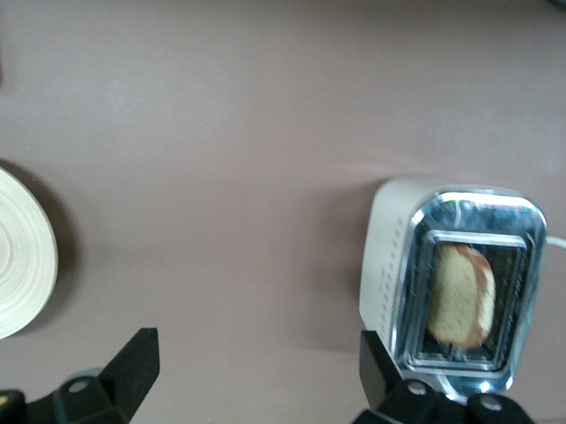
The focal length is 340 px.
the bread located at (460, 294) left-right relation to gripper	right
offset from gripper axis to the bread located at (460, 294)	right 19.6 cm and down 4.8 cm
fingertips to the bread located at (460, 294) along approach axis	18.6 cm
